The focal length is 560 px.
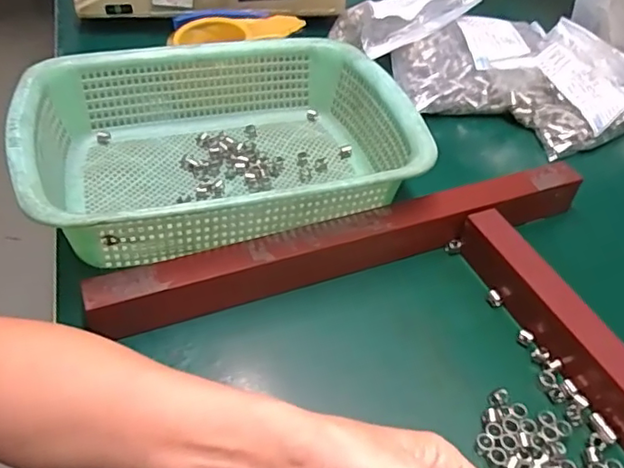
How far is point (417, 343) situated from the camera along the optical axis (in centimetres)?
39.6

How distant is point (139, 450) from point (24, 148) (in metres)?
0.225

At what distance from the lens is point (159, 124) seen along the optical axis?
528 mm

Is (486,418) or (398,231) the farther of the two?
(398,231)

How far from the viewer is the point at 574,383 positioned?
365mm

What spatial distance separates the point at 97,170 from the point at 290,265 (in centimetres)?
20.4

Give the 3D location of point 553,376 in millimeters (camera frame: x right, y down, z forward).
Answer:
(160, 94, 371)

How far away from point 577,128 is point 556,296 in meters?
0.255

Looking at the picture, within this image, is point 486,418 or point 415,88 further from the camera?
point 415,88

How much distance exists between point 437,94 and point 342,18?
19.5 cm

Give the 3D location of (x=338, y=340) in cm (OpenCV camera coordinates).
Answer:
(1.9, 7.4, 39.1)

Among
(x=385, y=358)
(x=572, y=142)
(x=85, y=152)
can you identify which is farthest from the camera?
(x=572, y=142)

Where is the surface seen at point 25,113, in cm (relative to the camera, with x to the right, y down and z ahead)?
(-20.7, -8.7, 40.6)

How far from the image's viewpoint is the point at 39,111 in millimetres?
429

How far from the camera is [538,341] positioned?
38.8cm

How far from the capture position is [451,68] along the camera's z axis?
0.614 m

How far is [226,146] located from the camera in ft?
1.703

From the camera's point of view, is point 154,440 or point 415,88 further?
point 415,88

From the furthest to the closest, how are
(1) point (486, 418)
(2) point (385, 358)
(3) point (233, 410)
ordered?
(2) point (385, 358) → (1) point (486, 418) → (3) point (233, 410)

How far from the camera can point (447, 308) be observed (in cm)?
42.0

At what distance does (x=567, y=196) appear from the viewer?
485 mm

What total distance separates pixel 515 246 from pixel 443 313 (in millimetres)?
72

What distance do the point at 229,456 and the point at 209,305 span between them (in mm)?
135
